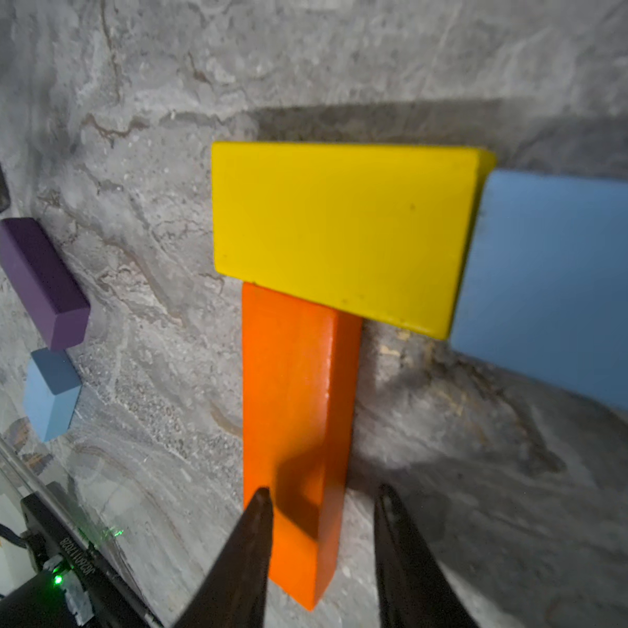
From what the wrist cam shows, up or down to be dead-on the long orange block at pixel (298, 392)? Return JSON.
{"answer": "up"}
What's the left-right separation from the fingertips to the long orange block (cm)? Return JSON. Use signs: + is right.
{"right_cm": -0.8}
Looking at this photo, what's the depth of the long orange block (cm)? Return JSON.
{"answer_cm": 8.7}
